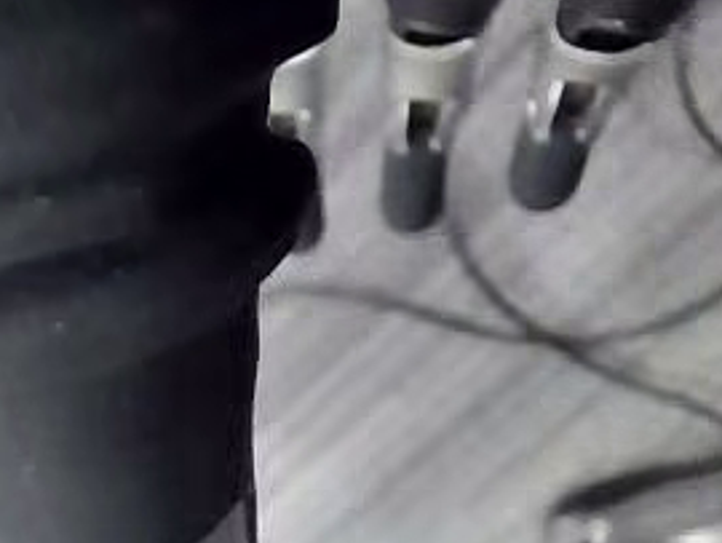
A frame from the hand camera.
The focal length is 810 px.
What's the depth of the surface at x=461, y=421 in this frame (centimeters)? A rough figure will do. 59 centimeters.
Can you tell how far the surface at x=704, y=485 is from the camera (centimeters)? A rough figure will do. 53 centimeters.
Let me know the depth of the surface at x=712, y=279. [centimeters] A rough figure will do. 54 centimeters.
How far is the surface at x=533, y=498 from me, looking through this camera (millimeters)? 570 millimeters.
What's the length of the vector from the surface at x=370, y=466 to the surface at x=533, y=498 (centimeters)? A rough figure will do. 12 centimeters.
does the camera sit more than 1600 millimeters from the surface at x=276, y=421 No.
